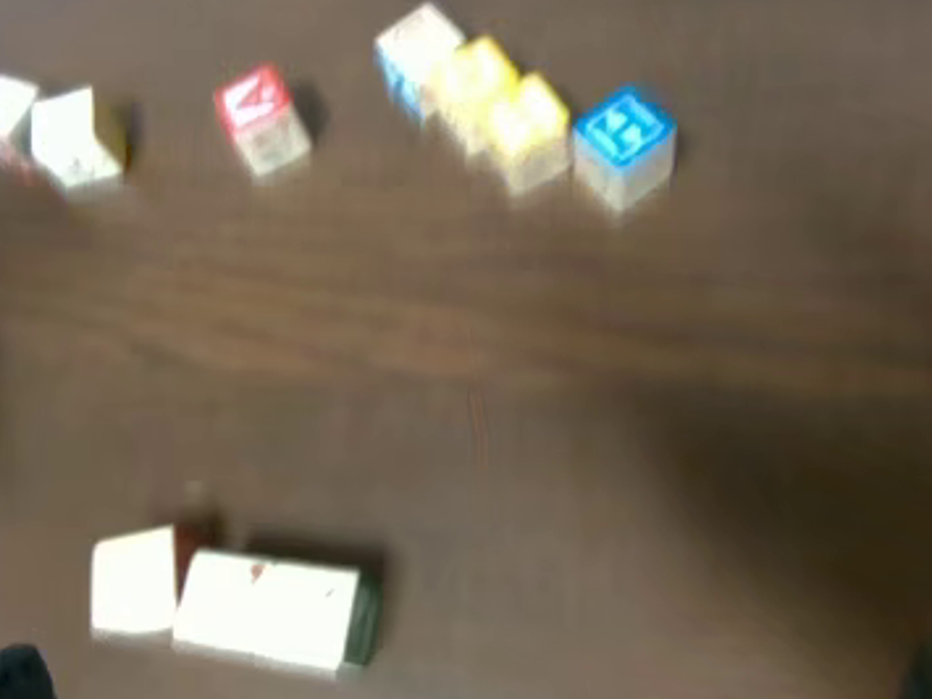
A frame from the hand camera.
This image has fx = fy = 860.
How wide does the hand have to open to take the bug-marked block at column 628, row 132? (in mm) Leave out the unit.
Answer:
41
The bug-marked block at column 628, row 132 — depth? (in mm) Leave out the unit.
Answer:
332
